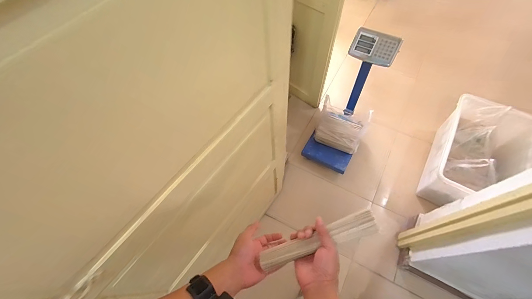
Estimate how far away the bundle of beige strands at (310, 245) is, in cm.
48.6
